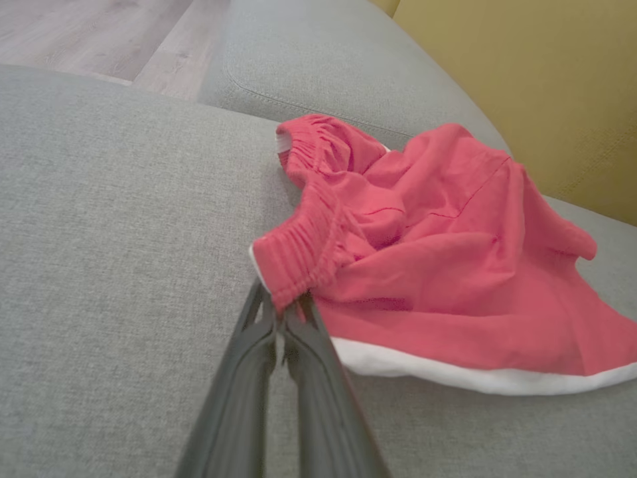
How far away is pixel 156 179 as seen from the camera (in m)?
0.200

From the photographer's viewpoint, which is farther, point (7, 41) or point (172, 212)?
point (7, 41)

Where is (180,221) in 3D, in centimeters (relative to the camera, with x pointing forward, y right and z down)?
(18.2, -8.0, -1.0)

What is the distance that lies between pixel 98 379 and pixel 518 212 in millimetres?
251

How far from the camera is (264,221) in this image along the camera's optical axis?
0.672 feet

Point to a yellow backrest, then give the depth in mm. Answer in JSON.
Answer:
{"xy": [550, 79], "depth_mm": 645}

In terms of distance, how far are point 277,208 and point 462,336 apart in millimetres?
131

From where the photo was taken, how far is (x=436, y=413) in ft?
0.517

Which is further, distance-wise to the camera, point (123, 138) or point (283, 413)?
point (123, 138)

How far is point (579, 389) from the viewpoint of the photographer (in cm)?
19.4

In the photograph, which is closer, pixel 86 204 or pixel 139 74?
pixel 86 204

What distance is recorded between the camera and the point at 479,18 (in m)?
0.858

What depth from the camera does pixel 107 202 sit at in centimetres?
17.4

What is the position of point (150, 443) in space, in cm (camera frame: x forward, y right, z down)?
(10.8, -6.1, 7.5)

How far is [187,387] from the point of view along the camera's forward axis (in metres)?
0.125

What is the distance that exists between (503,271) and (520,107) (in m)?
0.631

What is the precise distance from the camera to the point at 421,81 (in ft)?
2.090

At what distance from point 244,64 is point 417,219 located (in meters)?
0.401
